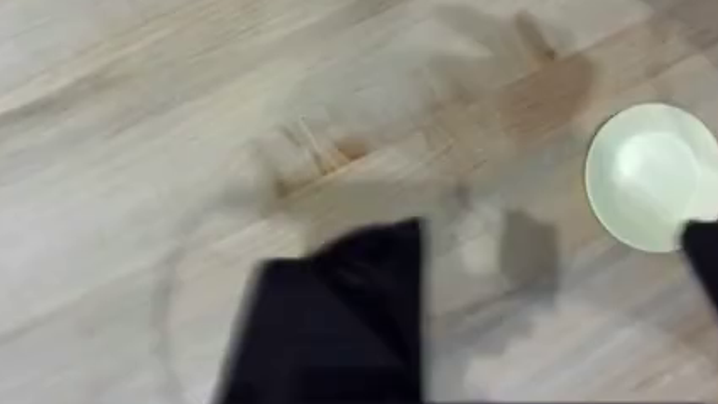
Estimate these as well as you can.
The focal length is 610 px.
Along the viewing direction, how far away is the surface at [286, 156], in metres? 0.454 metres
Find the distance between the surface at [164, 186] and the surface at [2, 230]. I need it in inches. 4.3 inches
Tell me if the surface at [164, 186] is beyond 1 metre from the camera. no
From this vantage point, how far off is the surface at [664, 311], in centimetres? 45.7 centimetres
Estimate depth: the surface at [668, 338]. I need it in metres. 0.456 metres
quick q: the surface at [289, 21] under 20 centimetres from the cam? no
